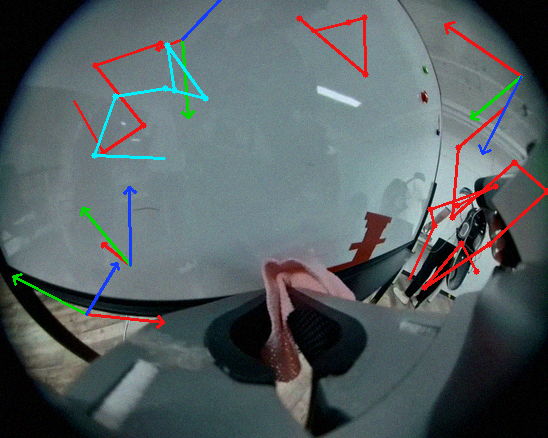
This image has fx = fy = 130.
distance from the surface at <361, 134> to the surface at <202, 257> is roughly 18 cm
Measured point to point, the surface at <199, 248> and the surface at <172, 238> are 2 cm apart.
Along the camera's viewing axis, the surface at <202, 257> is 9 cm out.
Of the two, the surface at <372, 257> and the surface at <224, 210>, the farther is the surface at <372, 257>.
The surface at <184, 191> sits 8 cm from the camera.
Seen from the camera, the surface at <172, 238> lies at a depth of 8 cm.
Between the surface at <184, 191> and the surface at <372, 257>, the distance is 29 cm.
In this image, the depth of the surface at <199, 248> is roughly 9 cm.
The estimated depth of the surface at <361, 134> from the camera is 9 cm.
